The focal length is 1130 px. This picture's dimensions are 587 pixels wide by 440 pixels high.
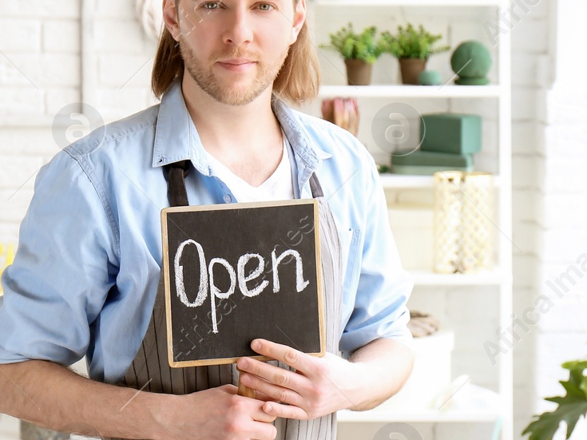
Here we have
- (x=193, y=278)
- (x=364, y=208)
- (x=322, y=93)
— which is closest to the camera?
(x=193, y=278)

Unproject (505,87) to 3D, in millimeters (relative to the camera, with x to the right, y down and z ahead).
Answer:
(531, -332, 2903)

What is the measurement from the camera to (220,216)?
1318 mm

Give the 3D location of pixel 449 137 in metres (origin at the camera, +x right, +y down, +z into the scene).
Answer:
(0.40, -0.21, 2.93)

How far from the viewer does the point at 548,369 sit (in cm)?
295

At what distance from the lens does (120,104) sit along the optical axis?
9.96ft

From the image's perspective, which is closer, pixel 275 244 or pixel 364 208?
pixel 275 244

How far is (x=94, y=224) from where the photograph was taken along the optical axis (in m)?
1.39

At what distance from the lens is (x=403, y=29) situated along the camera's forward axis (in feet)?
9.81

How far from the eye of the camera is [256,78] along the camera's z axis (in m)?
1.44

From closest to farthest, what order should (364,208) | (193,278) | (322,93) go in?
(193,278) → (364,208) → (322,93)

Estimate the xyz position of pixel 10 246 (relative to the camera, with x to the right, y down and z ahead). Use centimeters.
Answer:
(-72, 7, 286)

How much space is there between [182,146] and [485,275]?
157 centimetres

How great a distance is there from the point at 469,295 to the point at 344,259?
5.40 feet

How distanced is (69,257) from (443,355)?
5.37 feet

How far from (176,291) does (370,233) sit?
1.37ft

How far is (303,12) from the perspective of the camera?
1.54 metres

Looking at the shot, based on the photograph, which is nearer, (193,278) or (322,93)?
(193,278)

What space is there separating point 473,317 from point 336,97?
733 millimetres

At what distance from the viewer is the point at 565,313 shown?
116 inches

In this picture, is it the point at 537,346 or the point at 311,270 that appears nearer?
the point at 311,270

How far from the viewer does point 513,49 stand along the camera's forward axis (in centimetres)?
308

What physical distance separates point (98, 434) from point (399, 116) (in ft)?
6.03
